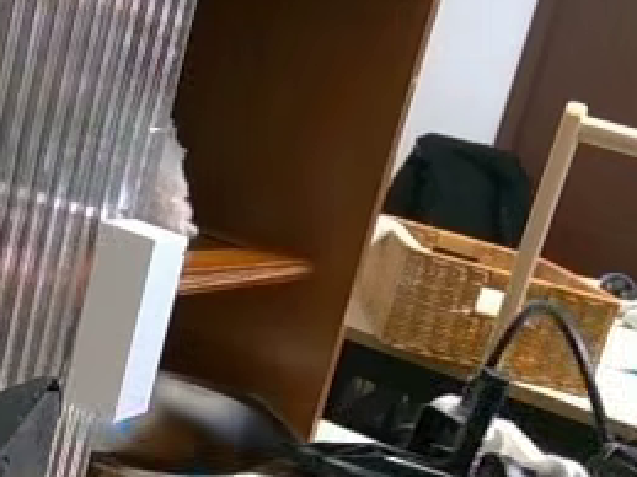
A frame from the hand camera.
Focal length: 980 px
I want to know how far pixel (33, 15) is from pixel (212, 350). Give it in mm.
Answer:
295 mm.
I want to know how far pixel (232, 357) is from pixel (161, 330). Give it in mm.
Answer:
214 mm.
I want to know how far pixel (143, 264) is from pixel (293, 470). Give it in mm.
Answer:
160 mm.
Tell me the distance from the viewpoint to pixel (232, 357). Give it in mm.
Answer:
498 mm.
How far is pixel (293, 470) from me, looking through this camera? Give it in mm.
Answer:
398 mm.
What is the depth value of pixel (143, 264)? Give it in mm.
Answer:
270 mm.
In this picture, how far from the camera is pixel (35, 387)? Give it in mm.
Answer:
103 mm.
